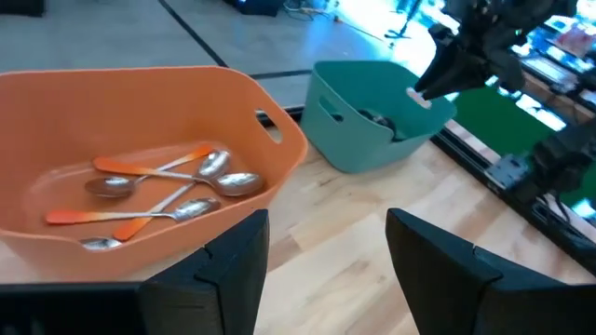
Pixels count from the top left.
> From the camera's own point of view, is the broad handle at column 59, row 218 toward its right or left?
left
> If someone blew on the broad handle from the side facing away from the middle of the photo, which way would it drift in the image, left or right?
right
